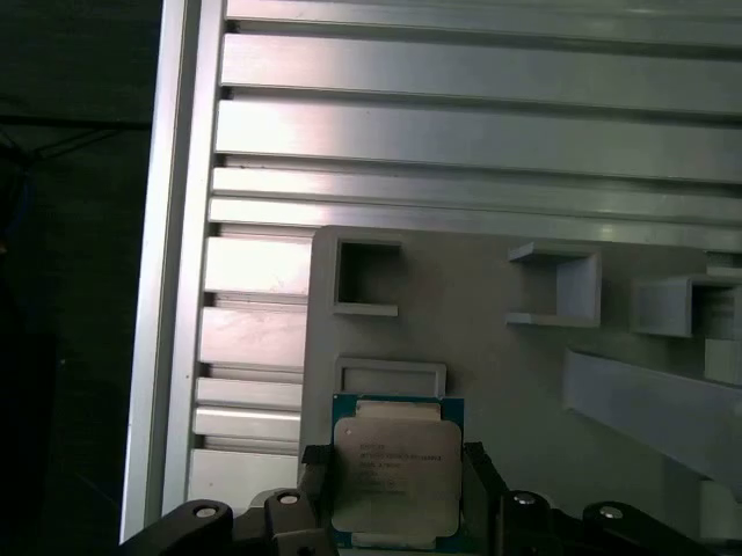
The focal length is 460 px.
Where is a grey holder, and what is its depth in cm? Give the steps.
Pixel: (573, 265)
Endpoints: (552, 326), (555, 244)
Size in the image = sqrt((555 - 552)^2 + (326 - 244)^2) = 82 px
Actual size: about 3.8 cm
Depth = focal length * actual size / size in the image = 460 * 3.8 / 82 = 21.3 cm
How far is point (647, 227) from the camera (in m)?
0.259
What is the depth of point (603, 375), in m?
0.212
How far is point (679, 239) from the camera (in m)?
0.258
